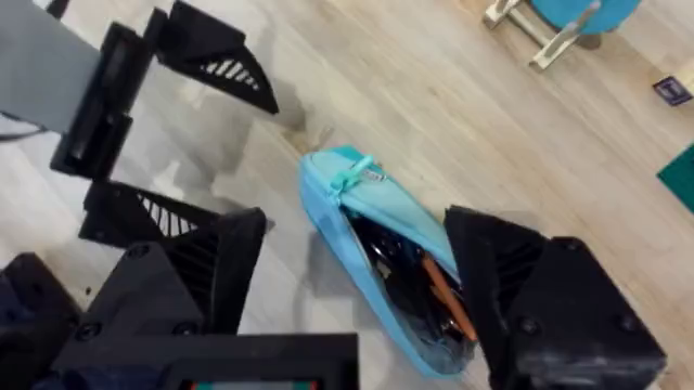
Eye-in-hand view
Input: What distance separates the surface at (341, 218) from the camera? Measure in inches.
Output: I'd estimate 12.5 inches.
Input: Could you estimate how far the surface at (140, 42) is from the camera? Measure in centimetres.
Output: The camera is 25.9 centimetres from the surface at (140, 42).
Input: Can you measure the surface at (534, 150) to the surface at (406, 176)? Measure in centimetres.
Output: Roughly 13.1 centimetres in a straight line.
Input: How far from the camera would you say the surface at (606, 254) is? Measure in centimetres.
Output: 38.5 centimetres, roughly.
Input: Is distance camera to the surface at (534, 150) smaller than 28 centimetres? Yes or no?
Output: no
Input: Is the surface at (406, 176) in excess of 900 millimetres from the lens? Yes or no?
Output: no
